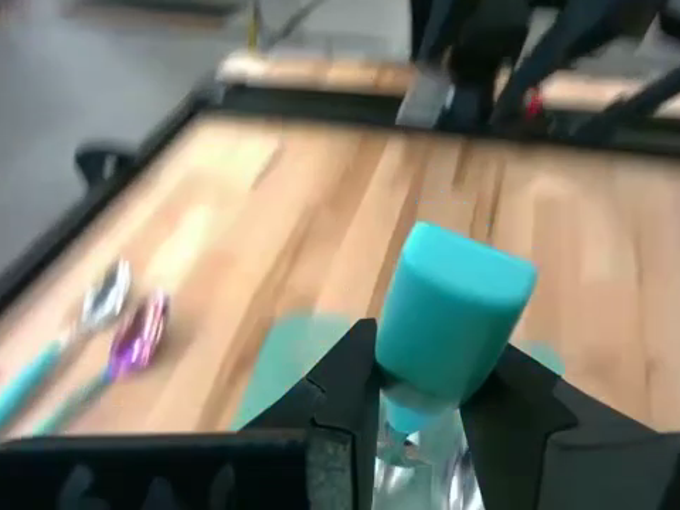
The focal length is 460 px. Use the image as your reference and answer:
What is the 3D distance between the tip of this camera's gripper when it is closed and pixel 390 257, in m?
0.321

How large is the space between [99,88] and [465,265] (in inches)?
119.88

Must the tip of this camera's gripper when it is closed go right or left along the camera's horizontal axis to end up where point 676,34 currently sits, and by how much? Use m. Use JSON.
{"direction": "right", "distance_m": 0.146}

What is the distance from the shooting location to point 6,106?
2.597m

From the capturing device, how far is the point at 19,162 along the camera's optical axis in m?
2.208

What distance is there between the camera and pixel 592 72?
0.597 meters

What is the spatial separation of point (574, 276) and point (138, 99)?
8.569 ft

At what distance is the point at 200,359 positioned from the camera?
0.377m

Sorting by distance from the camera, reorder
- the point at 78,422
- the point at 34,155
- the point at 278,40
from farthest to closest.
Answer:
1. the point at 278,40
2. the point at 34,155
3. the point at 78,422

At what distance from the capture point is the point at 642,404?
303 millimetres

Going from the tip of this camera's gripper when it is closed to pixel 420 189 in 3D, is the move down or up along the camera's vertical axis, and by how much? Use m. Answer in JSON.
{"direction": "up", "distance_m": 0.091}

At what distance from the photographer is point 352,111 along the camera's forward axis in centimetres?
58.5

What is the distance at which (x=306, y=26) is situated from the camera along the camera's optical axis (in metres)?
2.941

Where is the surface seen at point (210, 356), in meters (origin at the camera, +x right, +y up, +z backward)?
(-0.103, -0.081, -0.377)

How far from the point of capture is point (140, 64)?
2813 millimetres

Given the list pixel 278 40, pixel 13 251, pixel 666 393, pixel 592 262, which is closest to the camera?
pixel 666 393

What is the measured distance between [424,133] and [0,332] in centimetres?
47.1

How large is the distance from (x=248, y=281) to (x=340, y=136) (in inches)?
9.42

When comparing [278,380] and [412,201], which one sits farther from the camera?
[412,201]

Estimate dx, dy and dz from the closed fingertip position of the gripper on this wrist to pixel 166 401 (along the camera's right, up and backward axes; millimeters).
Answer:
(-148, -90, -245)

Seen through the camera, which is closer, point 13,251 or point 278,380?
point 278,380

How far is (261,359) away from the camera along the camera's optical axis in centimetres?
36.9

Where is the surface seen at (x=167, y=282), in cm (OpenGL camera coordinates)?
(-15.8, -2.6, -43.7)

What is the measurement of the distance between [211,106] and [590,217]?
0.491 meters

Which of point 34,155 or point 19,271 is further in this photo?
point 34,155

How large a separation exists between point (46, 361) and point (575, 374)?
41.5 cm

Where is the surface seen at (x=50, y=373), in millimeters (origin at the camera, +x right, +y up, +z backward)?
(-231, -95, -383)
